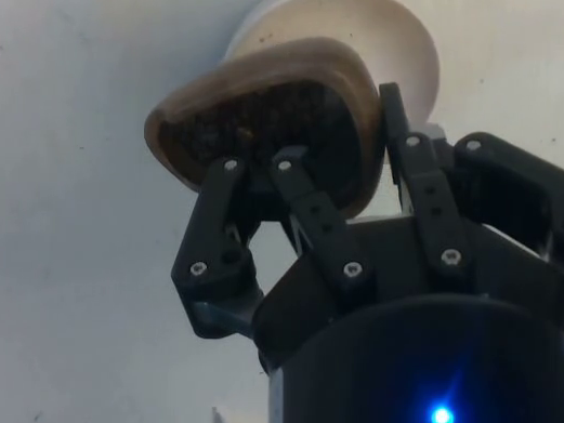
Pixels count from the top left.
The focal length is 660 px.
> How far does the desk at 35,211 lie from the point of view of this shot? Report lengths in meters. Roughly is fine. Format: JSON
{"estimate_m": 0.44}
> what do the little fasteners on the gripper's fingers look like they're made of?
silvery metal
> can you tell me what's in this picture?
a black robot gripper is holding a tilted brown container with a dark inside over a pale round dish on a whitish surface.
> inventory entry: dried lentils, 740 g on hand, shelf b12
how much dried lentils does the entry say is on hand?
the entry says there are 740 g of dried lentils on hand.
